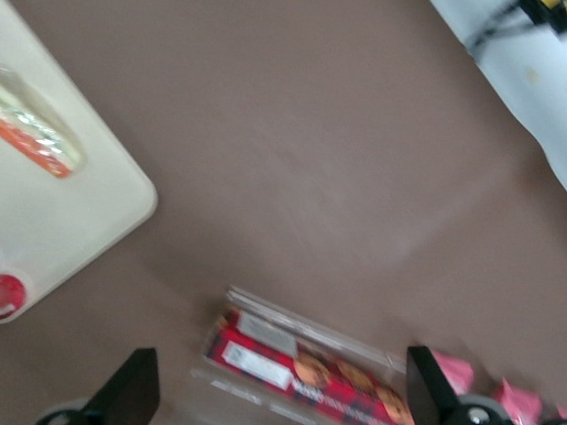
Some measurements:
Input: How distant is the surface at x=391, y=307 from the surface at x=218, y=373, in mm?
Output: Approximately 246mm.
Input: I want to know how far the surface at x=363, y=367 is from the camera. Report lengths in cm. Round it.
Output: It's 57cm away.
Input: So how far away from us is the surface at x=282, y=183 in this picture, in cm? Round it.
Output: Around 57cm.
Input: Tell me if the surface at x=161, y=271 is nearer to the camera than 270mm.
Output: no
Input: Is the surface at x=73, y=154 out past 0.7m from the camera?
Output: no
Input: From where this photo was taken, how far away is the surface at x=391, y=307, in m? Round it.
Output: Its depth is about 0.57m.
